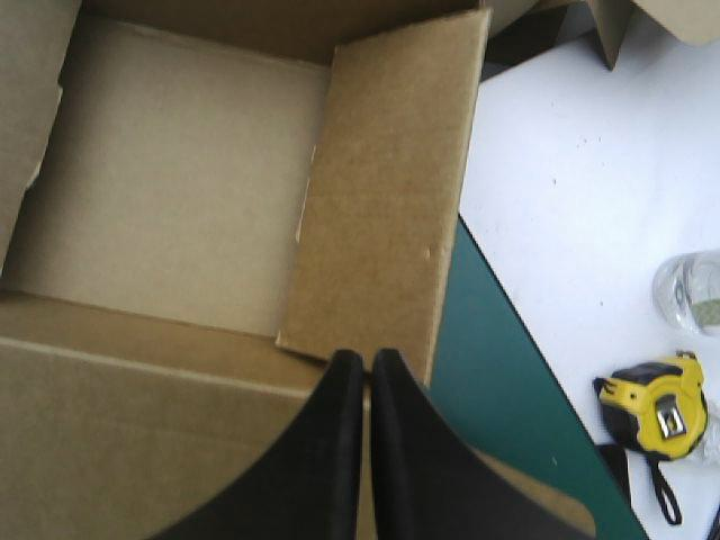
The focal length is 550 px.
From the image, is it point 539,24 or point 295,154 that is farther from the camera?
point 539,24

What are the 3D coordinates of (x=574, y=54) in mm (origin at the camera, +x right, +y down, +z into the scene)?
(155, -136, 403)

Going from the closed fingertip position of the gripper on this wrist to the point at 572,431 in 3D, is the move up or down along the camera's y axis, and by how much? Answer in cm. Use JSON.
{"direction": "down", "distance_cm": 8.4}

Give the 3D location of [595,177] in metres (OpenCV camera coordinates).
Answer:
(0.166, -0.047, 0.391)

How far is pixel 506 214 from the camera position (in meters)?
0.38

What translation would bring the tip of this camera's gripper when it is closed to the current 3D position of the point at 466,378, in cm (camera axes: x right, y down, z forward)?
(6.5, 5.1, 22.1)

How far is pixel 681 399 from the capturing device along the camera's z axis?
0.36m

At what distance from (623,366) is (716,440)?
2.92 inches

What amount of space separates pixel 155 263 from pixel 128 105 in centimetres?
9.9

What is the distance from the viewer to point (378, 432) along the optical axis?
0.316 feet

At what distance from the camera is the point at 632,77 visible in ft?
1.33

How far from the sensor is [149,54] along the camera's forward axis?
13.71 inches

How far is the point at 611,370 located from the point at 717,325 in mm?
71

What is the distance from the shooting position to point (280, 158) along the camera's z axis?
34.9 cm

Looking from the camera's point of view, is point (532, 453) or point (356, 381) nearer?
point (356, 381)

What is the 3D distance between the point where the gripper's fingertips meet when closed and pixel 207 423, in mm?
117

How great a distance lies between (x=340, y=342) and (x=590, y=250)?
209mm

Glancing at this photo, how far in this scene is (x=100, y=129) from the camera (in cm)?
33.8

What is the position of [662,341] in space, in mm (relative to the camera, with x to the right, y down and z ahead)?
(207, 67, 383)

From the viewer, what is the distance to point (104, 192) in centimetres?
33.4

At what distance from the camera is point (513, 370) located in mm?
347

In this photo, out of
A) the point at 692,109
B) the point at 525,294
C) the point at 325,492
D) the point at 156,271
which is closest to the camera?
the point at 325,492

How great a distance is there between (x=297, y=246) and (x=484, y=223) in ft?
0.42

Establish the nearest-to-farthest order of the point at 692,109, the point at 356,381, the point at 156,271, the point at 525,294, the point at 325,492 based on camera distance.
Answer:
the point at 325,492 → the point at 356,381 → the point at 156,271 → the point at 525,294 → the point at 692,109

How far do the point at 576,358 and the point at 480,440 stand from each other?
0.294 feet

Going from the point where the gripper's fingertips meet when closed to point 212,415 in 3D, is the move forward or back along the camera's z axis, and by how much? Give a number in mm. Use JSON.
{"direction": "forward", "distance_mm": 94}

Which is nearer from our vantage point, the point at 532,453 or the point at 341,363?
the point at 341,363
